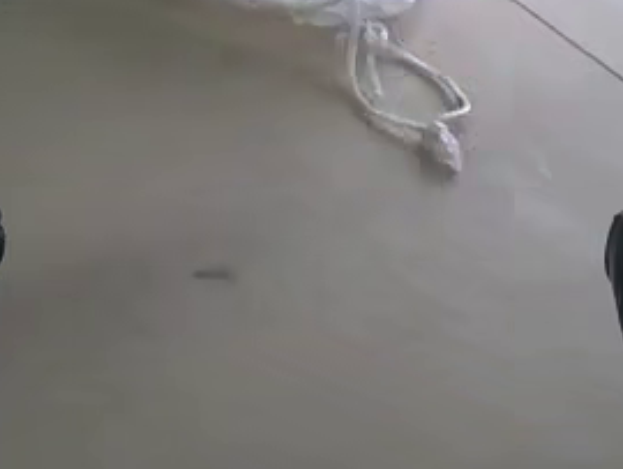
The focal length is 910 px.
How much farther than point x=155, y=287 is point x=481, y=222 from the camera?
Options: 2.9 cm | 5.3 cm
5.3 cm
From where this photo was taken, how far away is point x=331, y=153?
Options: 28.9 cm | 59.5 cm | 14.0 cm
28.9 cm
Tell me how far into the scene point x=211, y=107 sits, measured from the camera.
Options: 29.0 cm | 15.0 cm
29.0 cm
